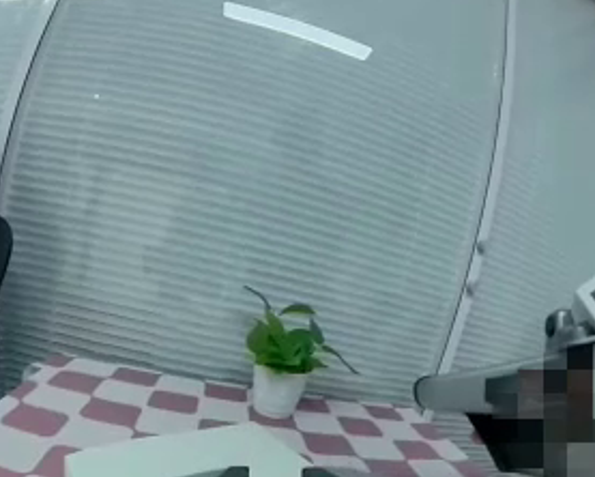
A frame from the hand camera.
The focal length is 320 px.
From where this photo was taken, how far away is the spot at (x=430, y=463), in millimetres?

The depth of the spot at (x=430, y=463) is 453 millimetres.

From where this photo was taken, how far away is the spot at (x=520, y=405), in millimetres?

The depth of the spot at (x=520, y=405) is 163 millimetres.

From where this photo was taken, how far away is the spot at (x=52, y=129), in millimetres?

The depth of the spot at (x=52, y=129) is 586 millimetres.

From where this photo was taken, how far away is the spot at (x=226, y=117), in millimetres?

The depth of the spot at (x=226, y=117) is 662 millimetres.

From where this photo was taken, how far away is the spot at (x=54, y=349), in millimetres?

The depth of the spot at (x=54, y=349) is 573 millimetres.

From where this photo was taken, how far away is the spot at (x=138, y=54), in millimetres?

The depth of the spot at (x=138, y=54) is 626 millimetres.

